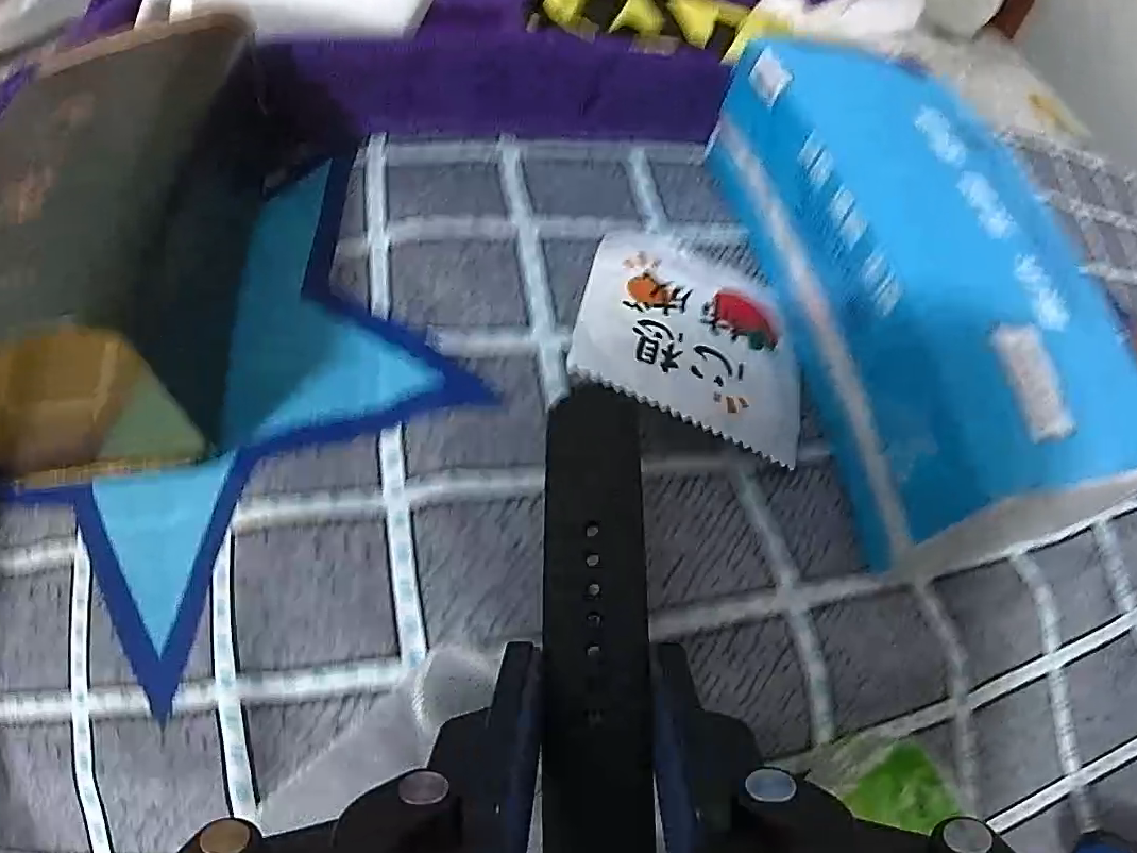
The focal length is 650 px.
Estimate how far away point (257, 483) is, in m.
0.139
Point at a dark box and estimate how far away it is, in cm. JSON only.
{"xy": [73, 245], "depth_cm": 8.9}
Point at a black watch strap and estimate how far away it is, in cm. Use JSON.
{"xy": [595, 564], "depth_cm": 13.2}
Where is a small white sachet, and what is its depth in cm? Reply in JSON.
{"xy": [688, 343], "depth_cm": 16.6}
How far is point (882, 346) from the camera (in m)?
0.135
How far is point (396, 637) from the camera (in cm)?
13.2
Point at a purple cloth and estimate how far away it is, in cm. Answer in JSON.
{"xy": [498, 32], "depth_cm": 16.1}
